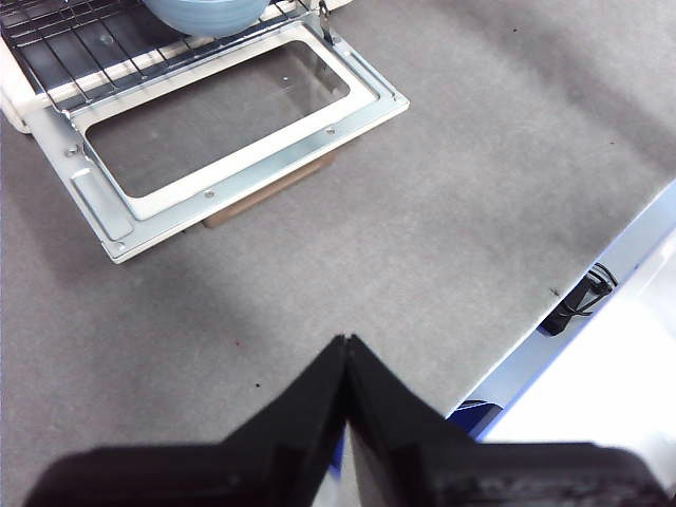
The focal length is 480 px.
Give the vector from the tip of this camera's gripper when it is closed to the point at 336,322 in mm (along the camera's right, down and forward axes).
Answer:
(-9, 27, 270)

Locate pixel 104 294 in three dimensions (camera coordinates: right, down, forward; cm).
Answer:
(-19.0, 3.1, 37.8)

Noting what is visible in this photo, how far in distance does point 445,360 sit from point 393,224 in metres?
0.131

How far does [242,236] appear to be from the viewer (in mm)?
416

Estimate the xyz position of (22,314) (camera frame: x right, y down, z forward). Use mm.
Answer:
(-244, 45, 364)

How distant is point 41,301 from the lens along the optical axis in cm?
37.0

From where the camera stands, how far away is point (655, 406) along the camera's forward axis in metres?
0.403

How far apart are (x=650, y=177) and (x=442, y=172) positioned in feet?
0.746

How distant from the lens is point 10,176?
0.413m

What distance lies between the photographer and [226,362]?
0.367m

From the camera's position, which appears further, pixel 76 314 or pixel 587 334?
pixel 587 334

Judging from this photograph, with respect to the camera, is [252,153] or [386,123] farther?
[386,123]

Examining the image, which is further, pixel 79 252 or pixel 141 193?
pixel 141 193

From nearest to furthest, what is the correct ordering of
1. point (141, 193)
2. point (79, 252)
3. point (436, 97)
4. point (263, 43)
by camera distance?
point (79, 252) < point (141, 193) < point (263, 43) < point (436, 97)

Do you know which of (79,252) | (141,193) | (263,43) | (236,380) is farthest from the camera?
(263,43)

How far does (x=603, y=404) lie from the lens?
0.398 meters

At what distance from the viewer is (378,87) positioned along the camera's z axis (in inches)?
17.84

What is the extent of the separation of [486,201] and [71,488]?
45.4 centimetres

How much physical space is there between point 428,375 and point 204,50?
1.162 feet

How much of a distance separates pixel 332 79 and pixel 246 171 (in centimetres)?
18.0

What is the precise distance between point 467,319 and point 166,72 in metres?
0.341

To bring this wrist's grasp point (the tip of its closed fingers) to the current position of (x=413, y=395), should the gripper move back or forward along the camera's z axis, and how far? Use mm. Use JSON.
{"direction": "back", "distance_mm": 28}

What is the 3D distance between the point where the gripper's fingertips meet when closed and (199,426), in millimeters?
263

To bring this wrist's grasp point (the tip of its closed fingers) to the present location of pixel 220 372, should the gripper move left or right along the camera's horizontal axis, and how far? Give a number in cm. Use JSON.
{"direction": "left", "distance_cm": 9.6}

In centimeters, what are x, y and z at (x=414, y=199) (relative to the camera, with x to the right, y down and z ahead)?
(6.5, -5.3, 45.7)

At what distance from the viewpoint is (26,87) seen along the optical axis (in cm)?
37.7

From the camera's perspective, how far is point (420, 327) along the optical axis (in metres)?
0.400
